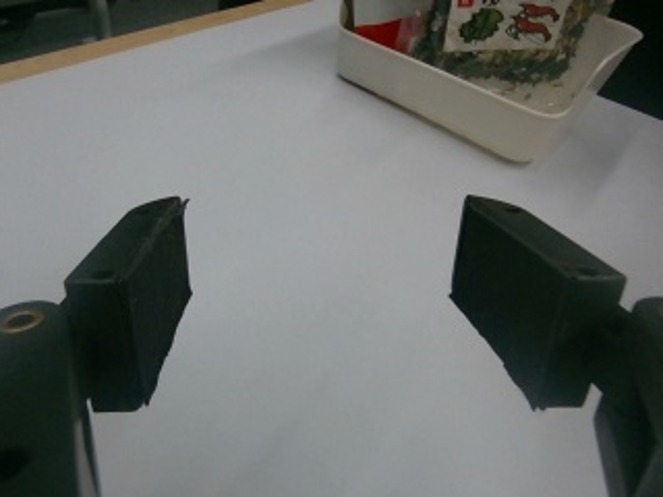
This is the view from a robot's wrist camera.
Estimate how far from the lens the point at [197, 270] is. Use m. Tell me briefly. It's 0.252 metres away.
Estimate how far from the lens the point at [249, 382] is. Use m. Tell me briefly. It's 0.210 metres away.
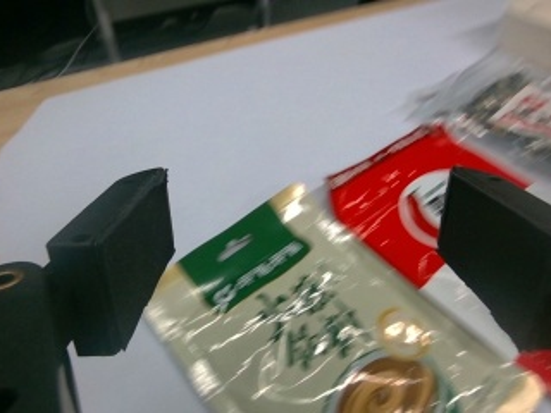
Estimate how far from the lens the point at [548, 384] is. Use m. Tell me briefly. It's 0.181 metres away.
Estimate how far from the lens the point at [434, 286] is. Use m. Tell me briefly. It's 0.216 metres away.
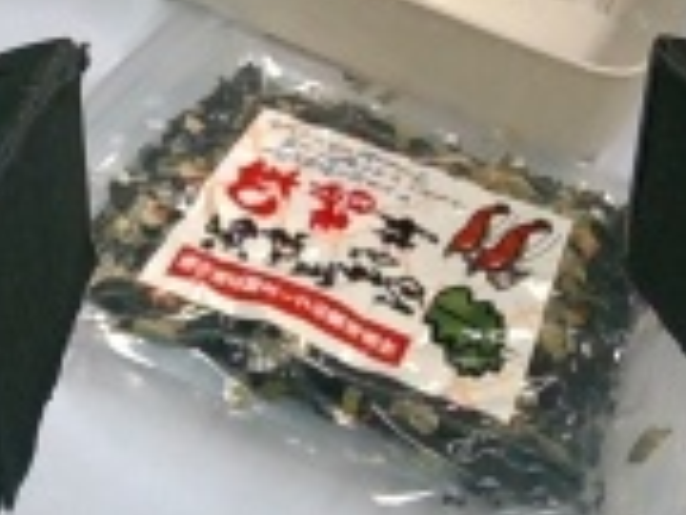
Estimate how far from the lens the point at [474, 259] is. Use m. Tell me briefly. It's 0.344 metres away.
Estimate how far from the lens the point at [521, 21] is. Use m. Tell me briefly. It's 0.478 metres away.
